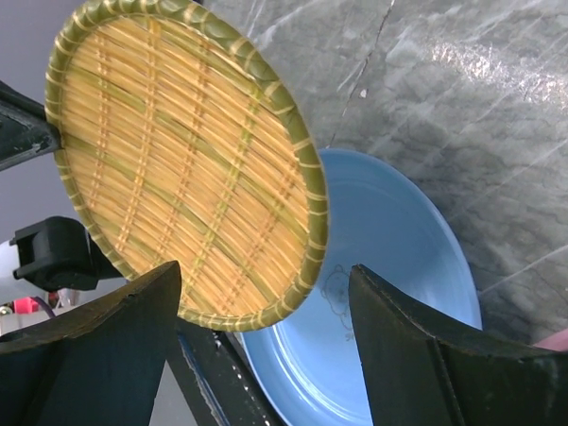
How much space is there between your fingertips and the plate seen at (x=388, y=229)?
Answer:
10.5 centimetres
